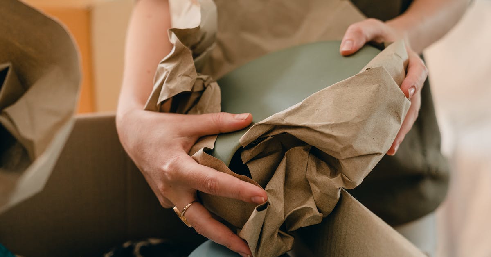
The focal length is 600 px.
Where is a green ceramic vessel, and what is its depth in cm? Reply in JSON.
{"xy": [282, 83], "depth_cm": 58.5}
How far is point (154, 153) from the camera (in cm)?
57.0
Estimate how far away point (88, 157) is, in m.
0.768
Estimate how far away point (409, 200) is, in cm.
75.8
